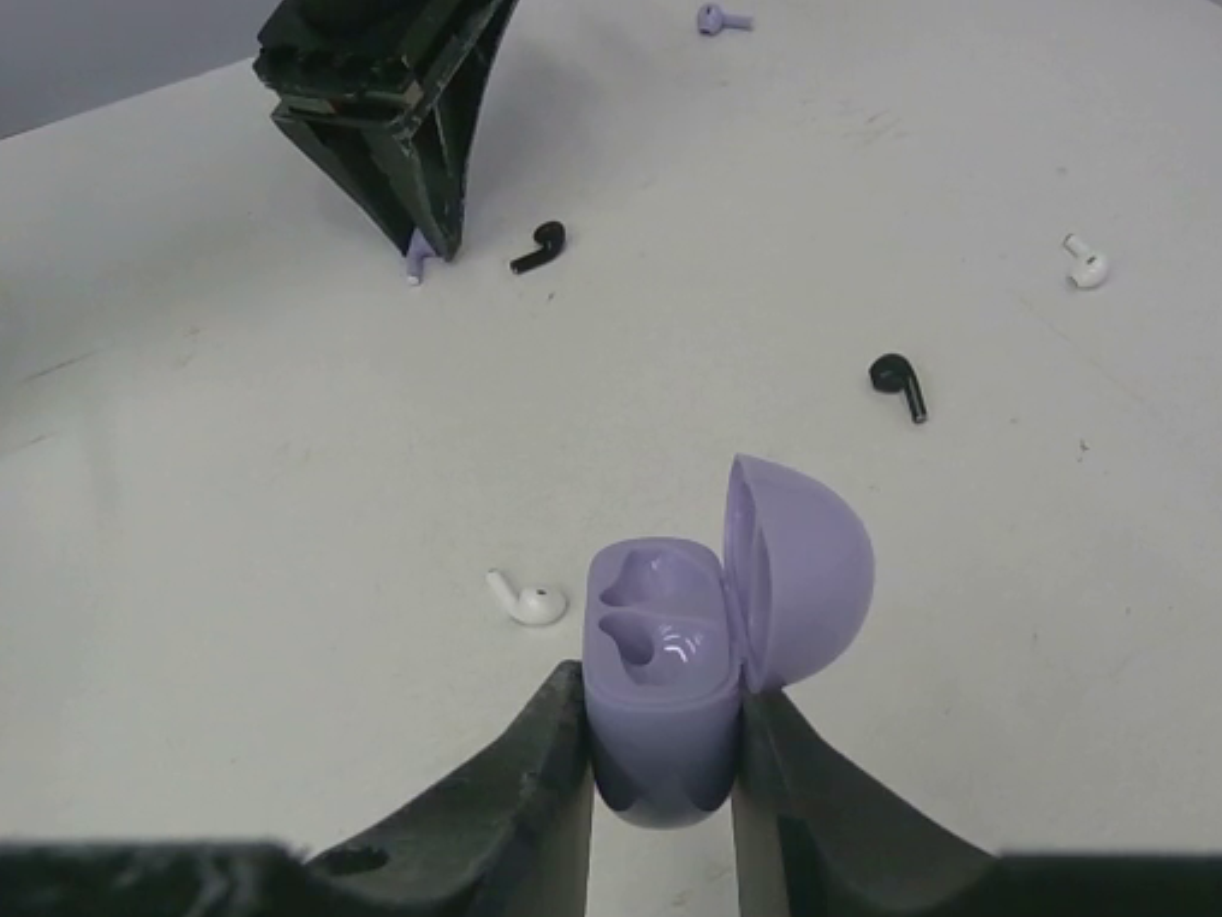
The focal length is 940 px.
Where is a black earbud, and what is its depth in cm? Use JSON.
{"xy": [893, 376], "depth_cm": 37.8}
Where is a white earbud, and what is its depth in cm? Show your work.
Location: (535, 605)
Edges: (491, 591), (562, 614)
Span in pixels = √((562 − 491)² + (614 − 591)²) = 75 px
Actual span ≈ 2.8 cm
Depth = focal length × actual span ÷ span in pixels = 940 × 2.8 ÷ 75 = 35.1 cm
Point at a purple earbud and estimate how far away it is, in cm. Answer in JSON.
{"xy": [732, 25], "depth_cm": 53.8}
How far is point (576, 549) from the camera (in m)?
0.349
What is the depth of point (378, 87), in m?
0.349
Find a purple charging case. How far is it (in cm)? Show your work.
Location: (689, 634)
Edges: (594, 760), (817, 482)
Span in pixels = √((817 − 594)² + (760 − 482)²) = 356 px
Actual span ≈ 4.9 cm
Depth = focal length × actual span ÷ span in pixels = 940 × 4.9 ÷ 356 = 12.9 cm
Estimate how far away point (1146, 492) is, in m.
0.349
